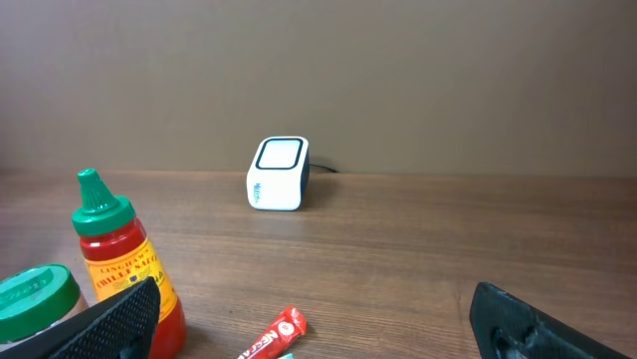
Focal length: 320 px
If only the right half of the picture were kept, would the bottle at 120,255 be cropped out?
yes

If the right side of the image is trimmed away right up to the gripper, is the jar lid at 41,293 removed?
no

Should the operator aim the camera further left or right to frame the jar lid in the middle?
left

